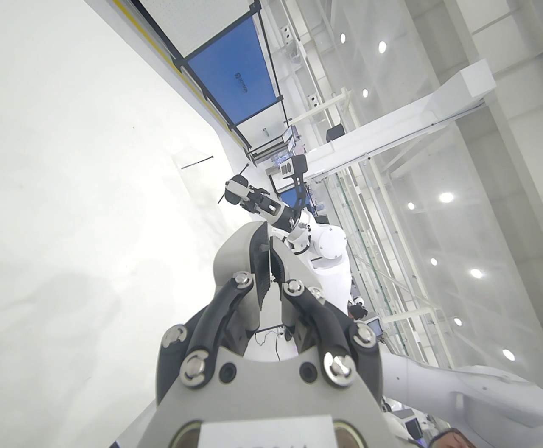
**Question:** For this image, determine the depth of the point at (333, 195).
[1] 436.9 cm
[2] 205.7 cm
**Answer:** 1

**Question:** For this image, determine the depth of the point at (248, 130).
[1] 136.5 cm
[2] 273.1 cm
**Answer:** 2

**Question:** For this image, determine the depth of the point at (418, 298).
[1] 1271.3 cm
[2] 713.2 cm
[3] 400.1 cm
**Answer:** 3

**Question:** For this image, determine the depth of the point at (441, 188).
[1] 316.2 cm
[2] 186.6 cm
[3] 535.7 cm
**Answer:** 1

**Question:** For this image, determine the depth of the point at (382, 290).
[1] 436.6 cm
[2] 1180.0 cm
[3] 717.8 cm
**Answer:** 1

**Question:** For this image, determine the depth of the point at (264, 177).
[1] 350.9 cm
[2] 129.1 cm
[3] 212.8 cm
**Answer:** 1

